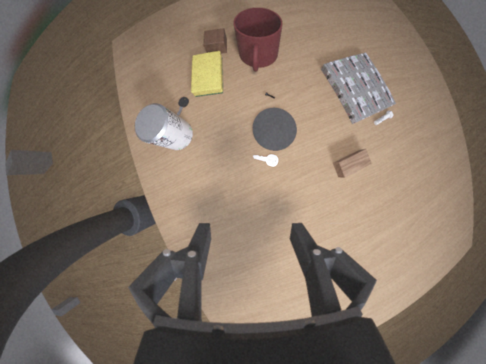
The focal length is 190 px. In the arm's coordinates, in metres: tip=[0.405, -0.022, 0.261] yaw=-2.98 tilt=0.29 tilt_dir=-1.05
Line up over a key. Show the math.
Key: pixel (268, 159)
Where the gripper would land: (255, 194)
Offset right in the picture ≈ 0.025 m
Offset up in the picture ≈ 0.070 m
Picture right, in the arm's axes = (cos(yaw), sin(yaw)) = (cos(-2.98), sin(-2.98)) = (-0.987, -0.161)
Picture up, in the arm's axes = (-sin(yaw), cos(yaw)) = (0.161, -0.987)
Move = offset right · picture right + offset up · picture up = 0.025 · (-0.987, -0.161) + 0.070 · (0.161, -0.987) = (-0.013, -0.073) m
New position = tip + move = (0.405, -0.022) + (-0.013, -0.073) = (0.392, -0.095) m
Length of the move = √((-0.013)² + (-0.073)²) = 0.074 m
Lined up to begin with (within 0.02 m)? 0.074 ≥ 0.02, so no
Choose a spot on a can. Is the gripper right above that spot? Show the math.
Can: pixel (162, 127)
Where the gripper would land: (255, 194)
Offset right in the picture ≈ -0.139 m
Offset up in the picture ≈ 0.111 m
Picture right, in the arm's axes = (cos(yaw), sin(yaw)) = (cos(-2.98), sin(-2.98)) = (-0.987, -0.161)
Picture up, in the arm's axes = (-sin(yaw), cos(yaw)) = (0.161, -0.987)
Move = offset right · picture right + offset up · picture up = -0.139 · (-0.987, -0.161) + 0.111 · (0.161, -0.987) = (0.155, -0.087) m
New position = tip + move = (0.405, -0.022) + (0.155, -0.087) = (0.560, -0.109) m
Length of the move = √(0.155² + (-0.087)²) = 0.178 m
Lined up (within 0.02 m)? 0.178 ≥ 0.02, so no
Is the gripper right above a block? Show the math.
Block: pixel (351, 163)
Where the gripper would land: (255, 194)
Offset right in the picture ≈ 0.188 m
Offset up in the picture ≈ 0.067 m
Picture right, in the arm's axes = (cos(yaw), sin(yaw)) = (cos(-2.98), sin(-2.98)) = (-0.987, -0.161)
Picture up, in the arm's axes = (-sin(yaw), cos(yaw)) = (0.161, -0.987)
Move = offset right · picture right + offset up · picture up = 0.188 · (-0.987, -0.161) + 0.067 · (0.161, -0.987) = (-0.175, -0.096) m
New position = tip + move = (0.405, -0.022) + (-0.175, -0.096) = (0.230, -0.118) m
Length of the move = √((-0.175)² + (-0.096)²) = 0.200 m
Lined up (within 0.02 m)? 0.200 ≥ 0.02, so no
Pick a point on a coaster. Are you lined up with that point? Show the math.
Coaster: pixel (274, 129)
Where the gripper would land: (255, 194)
Offset right in the picture ≈ 0.036 m
Offset up in the picture ≈ 0.131 m
Picture right, in the arm's axes = (cos(yaw), sin(yaw)) = (cos(-2.98), sin(-2.98)) = (-0.987, -0.161)
Picture up, in the arm's axes = (-sin(yaw), cos(yaw)) = (0.161, -0.987)
Move = offset right · picture right + offset up · picture up = 0.036 · (-0.987, -0.161) + 0.131 · (0.161, -0.987) = (-0.014, -0.135) m
New position = tip + move = (0.405, -0.022) + (-0.014, -0.135) = (0.391, -0.157) m
Length of the move = √((-0.014)² + (-0.135)²) = 0.136 m
Lined up (within 0.02 m)? 0.136 ≥ 0.02, so no
